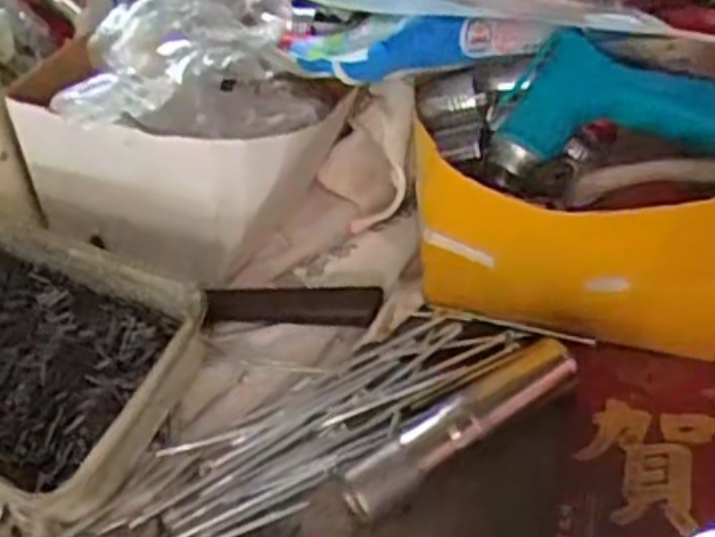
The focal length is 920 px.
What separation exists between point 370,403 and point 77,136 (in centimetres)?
20.2

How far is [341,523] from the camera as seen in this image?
1.352ft

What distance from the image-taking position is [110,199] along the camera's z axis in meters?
0.505

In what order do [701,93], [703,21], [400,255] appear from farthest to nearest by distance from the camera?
[703,21] > [400,255] > [701,93]

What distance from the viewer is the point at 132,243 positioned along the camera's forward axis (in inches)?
20.70

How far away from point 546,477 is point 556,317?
0.085m

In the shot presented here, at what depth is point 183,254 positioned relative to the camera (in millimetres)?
515

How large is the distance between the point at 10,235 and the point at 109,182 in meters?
0.058

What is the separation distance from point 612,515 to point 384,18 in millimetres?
250

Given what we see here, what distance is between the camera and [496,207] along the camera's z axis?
414 millimetres

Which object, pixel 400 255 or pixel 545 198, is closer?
pixel 545 198

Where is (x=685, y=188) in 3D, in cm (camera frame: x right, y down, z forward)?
(16.4, -4.0, 45.5)

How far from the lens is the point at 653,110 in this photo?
0.454 metres

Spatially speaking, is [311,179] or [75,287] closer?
[75,287]

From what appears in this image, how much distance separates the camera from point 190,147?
465 mm

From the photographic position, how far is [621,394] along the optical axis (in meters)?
0.442

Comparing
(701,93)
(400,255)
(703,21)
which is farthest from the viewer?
(703,21)

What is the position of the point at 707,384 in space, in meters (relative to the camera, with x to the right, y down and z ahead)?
(0.169, 0.056, 0.442)

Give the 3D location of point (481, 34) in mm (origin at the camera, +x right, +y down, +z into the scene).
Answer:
(60, -113, 439)

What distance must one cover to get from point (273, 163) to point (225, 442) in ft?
0.454

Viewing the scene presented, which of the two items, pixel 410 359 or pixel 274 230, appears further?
pixel 274 230

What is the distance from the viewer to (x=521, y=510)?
40.3cm

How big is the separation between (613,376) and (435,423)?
0.324 feet
